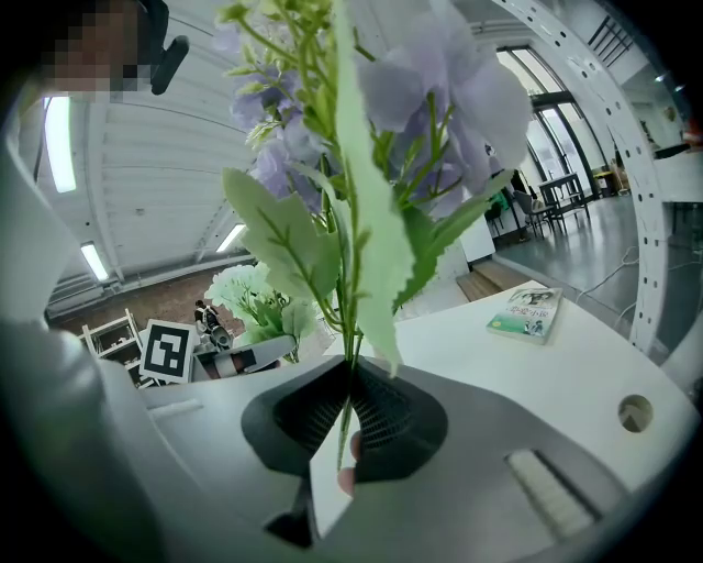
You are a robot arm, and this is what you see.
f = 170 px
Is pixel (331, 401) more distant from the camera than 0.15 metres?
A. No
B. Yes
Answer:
A.
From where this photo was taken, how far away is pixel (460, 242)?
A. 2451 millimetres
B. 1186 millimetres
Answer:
A.
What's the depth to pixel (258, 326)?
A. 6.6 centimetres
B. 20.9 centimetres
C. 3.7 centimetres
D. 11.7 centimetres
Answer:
B.
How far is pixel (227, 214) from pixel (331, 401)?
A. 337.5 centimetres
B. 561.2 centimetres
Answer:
A.
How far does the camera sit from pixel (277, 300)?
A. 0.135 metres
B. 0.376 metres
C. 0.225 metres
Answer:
C.
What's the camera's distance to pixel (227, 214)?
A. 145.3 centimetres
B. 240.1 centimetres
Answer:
B.
